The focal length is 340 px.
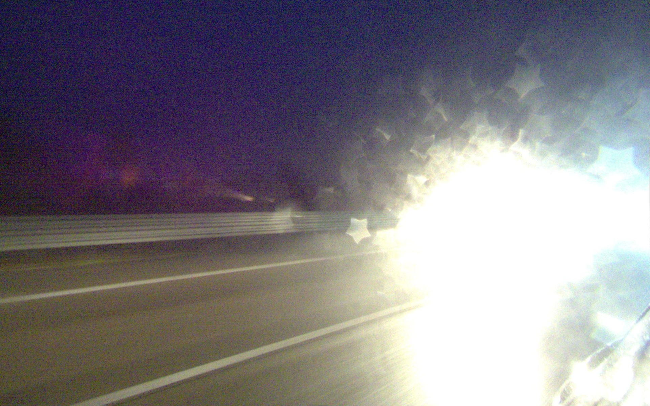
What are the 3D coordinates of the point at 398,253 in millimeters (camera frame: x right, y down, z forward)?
(2248, 1494, 9649)

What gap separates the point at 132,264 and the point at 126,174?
4870 cm

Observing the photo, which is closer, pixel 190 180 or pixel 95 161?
pixel 95 161

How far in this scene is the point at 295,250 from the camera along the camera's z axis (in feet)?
33.1

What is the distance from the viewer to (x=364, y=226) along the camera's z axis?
14.7 m

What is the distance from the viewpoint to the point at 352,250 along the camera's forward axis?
10.1 metres

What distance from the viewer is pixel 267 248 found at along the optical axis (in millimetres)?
10654

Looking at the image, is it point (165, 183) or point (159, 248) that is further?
point (165, 183)

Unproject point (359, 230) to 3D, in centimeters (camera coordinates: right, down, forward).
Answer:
(167, 131, 1454)

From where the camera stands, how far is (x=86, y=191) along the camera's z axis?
46.9m

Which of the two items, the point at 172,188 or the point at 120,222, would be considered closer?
the point at 120,222

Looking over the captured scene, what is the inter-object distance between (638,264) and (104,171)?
178ft

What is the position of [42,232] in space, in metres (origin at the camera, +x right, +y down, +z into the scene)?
(-6.50, 0.75, 7.85)

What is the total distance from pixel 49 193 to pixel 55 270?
53.0 meters

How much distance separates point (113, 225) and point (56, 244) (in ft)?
3.98

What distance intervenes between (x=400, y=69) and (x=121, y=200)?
57.4 m

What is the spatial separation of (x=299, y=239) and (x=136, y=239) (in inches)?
207

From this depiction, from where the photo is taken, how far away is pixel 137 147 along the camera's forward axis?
52072 millimetres

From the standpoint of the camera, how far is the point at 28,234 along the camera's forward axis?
766 cm

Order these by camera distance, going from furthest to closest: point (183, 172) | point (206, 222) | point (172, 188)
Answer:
1. point (172, 188)
2. point (183, 172)
3. point (206, 222)

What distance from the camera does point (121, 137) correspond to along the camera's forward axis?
168ft

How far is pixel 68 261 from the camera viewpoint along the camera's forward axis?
25.6 feet

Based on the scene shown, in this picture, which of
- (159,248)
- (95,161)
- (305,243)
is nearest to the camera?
(159,248)
